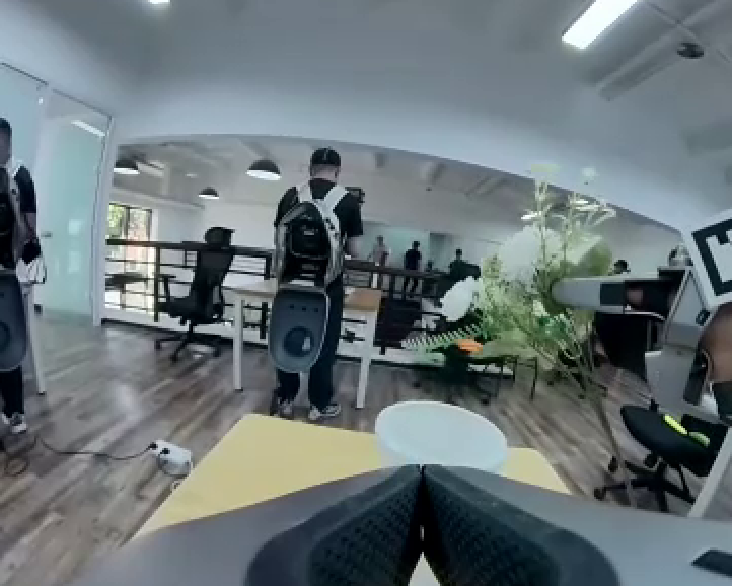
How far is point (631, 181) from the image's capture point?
2.982 meters

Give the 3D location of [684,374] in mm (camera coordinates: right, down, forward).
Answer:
(239, 59, 152)

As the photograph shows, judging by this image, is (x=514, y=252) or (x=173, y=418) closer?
(x=514, y=252)

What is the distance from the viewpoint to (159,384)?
2284 millimetres

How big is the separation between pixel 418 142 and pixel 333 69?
1.290 metres

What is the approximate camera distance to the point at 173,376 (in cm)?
244.5

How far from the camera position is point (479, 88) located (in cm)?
300.4

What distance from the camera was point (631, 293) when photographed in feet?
0.620

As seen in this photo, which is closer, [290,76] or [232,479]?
[232,479]

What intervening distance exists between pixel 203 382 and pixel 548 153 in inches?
166.50

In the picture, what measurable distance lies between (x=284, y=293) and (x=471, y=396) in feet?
6.367

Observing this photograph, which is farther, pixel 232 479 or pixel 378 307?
pixel 378 307

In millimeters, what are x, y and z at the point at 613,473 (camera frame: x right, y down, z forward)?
(1712, 1288, 1517)

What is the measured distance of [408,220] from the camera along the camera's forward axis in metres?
5.674

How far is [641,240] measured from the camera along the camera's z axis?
4.448 m

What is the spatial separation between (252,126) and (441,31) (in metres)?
2.387

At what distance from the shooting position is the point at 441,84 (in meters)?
3.031

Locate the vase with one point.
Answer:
[438,434]
